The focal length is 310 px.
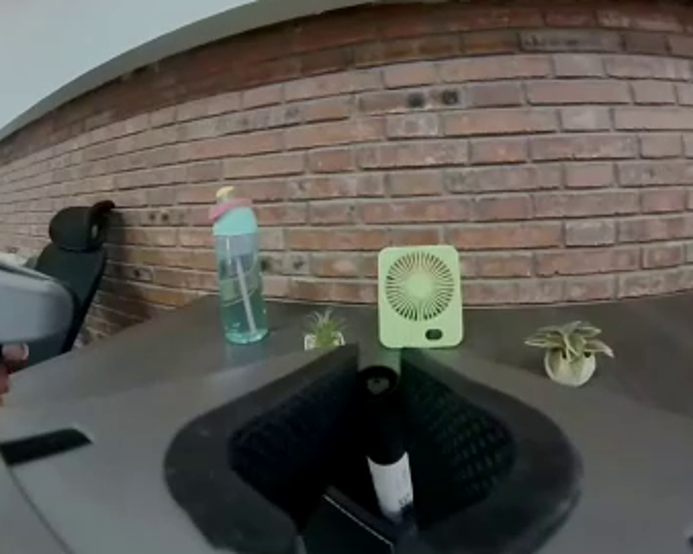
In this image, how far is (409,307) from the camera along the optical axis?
50.3cm

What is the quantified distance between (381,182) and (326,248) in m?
0.196

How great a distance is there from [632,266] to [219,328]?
0.874 metres

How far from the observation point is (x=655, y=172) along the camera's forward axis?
432 millimetres

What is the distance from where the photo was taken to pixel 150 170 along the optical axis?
2.765 feet

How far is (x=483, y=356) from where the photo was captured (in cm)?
45.0

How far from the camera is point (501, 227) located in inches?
22.54

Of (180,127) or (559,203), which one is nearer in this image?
(559,203)

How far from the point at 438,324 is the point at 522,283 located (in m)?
0.242

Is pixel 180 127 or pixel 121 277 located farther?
pixel 121 277

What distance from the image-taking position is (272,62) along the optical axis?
63.3 cm

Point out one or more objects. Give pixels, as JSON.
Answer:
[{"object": "black marker", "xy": [385, 454]}]

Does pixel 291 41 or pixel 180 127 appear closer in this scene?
pixel 291 41

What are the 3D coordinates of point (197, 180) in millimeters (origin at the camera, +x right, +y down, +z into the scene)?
(-415, -246, 788)

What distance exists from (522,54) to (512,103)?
0.114 m

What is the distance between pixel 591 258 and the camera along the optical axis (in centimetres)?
52.7

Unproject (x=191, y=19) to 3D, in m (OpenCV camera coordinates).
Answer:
(-0.391, -0.573, 0.533)

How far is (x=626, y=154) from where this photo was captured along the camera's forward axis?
0.444m
